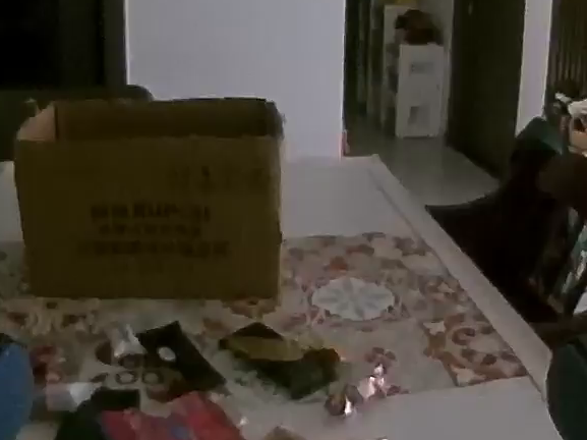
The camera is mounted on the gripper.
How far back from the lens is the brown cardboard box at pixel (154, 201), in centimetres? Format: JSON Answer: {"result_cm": 51.1}
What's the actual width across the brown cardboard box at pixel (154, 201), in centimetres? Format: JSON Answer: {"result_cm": 22.4}
